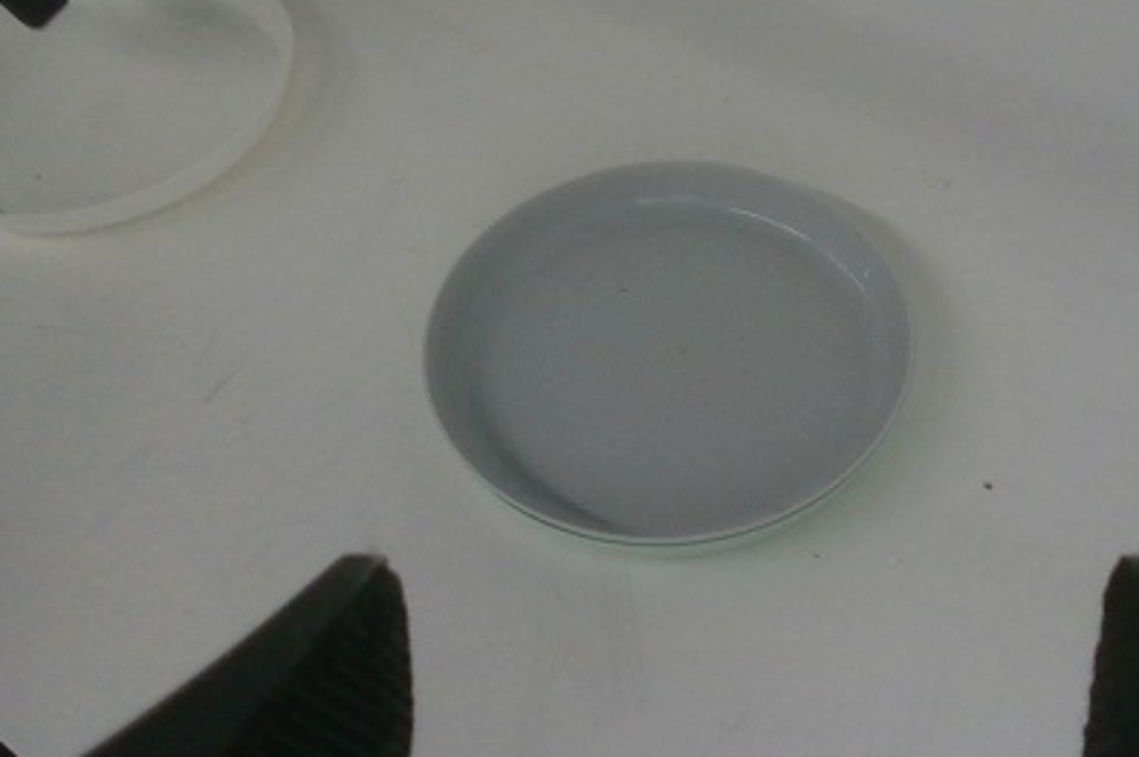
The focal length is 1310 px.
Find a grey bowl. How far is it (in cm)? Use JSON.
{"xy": [683, 348], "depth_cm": 51.7}
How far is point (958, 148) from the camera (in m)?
0.573
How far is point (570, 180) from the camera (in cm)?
56.1
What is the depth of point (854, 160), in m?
0.572
